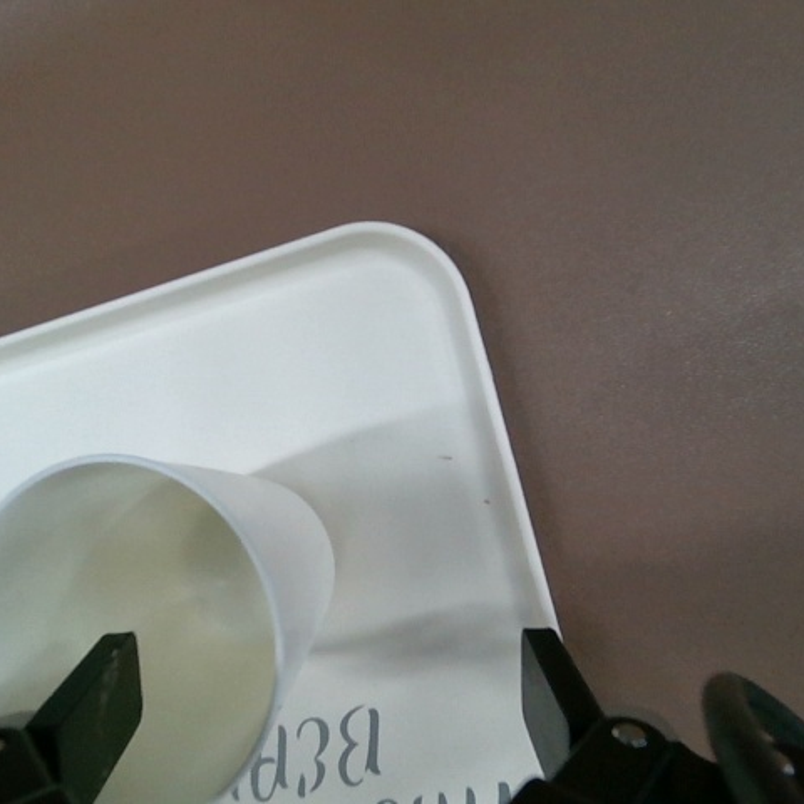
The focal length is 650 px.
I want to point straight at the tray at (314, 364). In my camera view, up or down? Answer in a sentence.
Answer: Move the hand up.
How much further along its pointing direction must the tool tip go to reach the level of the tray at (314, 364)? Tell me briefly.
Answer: 5.7 centimetres ahead.
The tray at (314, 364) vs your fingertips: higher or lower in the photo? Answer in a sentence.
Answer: The tray at (314, 364) is higher in the photo.
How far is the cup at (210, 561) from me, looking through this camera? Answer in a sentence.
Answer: I'd estimate 21.2 centimetres.
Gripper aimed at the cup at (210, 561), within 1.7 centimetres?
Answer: No
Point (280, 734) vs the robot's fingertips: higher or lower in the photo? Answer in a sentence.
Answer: In the photo, point (280, 734) appears lower than the robot's fingertips.
